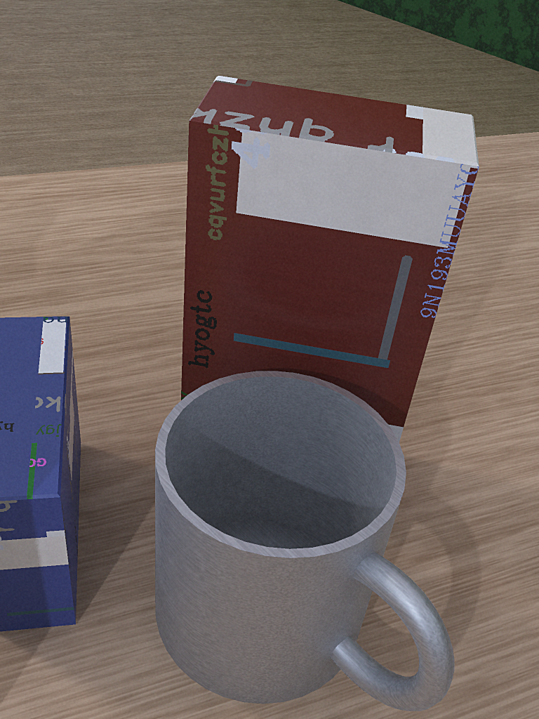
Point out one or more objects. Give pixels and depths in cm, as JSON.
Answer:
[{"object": "box", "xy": [320, 236], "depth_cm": 25.0}]

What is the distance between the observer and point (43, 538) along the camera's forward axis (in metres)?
0.243

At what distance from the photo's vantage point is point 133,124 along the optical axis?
2.274 meters

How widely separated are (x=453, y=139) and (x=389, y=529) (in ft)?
0.399

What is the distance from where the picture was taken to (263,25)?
3.131 meters

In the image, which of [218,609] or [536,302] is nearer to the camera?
[218,609]

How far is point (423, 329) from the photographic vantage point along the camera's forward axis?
0.873ft

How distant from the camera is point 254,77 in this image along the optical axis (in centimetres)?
266.7

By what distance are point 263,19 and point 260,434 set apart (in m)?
3.252

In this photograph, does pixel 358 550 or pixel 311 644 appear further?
pixel 311 644

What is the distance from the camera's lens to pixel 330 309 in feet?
0.877

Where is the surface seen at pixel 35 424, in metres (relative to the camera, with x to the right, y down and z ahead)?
(-0.077, 0.021, 0.253)

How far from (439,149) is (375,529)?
0.115 meters

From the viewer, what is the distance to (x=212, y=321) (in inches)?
10.98

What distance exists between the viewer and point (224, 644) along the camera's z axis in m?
0.242

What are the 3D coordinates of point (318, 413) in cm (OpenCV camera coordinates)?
(1.8, 1.9, 27.3)

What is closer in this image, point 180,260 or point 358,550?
point 358,550

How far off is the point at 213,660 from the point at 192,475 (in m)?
0.064
